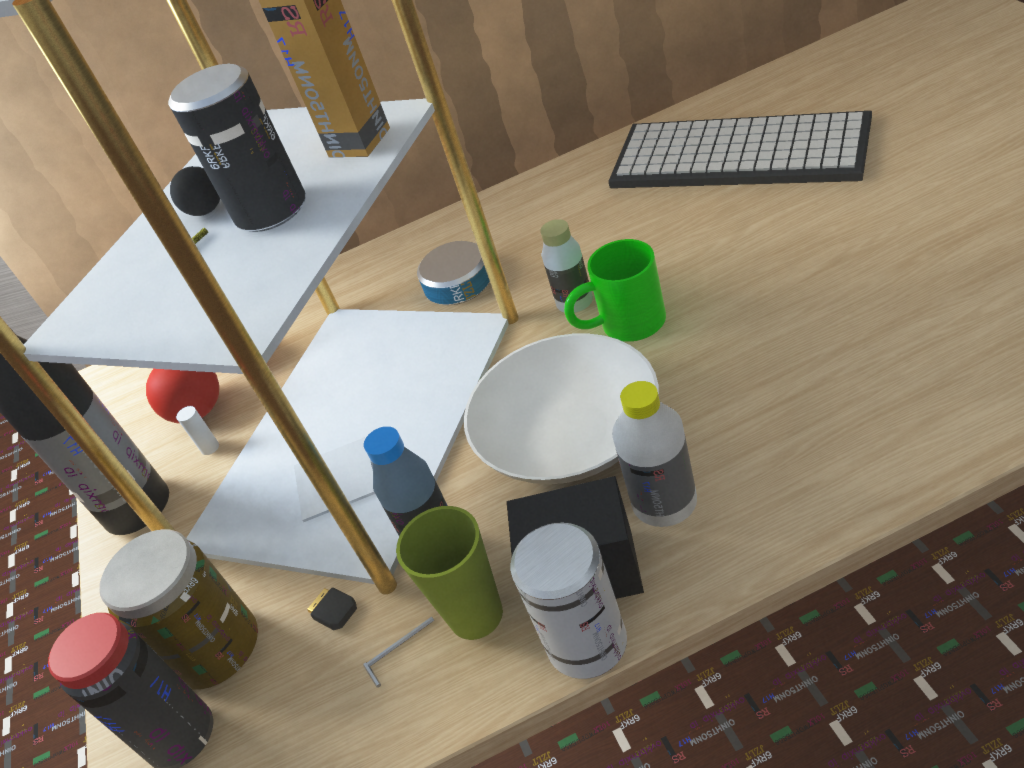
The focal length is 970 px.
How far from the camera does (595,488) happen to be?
794mm

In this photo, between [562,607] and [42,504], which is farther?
[42,504]

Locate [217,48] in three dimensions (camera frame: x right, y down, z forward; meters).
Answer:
(-0.354, -0.404, 1.171)

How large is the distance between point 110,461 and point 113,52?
537 millimetres

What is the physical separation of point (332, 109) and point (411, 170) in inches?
20.76

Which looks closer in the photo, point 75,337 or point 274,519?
point 75,337

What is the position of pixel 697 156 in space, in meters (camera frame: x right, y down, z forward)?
(0.229, -0.280, 1.200)

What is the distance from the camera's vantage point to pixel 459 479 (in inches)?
37.21

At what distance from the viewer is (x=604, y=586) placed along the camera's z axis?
2.321ft

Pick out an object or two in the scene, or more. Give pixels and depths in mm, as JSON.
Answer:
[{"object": "can", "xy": [453, 273], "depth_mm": 1127}, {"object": "bowl", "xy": [553, 407], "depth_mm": 976}]

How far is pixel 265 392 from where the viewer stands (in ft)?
2.275

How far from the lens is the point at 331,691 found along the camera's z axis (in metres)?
0.813

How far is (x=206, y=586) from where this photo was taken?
2.616 feet

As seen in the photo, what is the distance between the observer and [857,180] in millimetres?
1109

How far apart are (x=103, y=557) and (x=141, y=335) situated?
0.350 m

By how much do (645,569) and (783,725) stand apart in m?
0.850

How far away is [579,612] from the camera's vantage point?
0.696 meters

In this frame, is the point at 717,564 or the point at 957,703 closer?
the point at 717,564
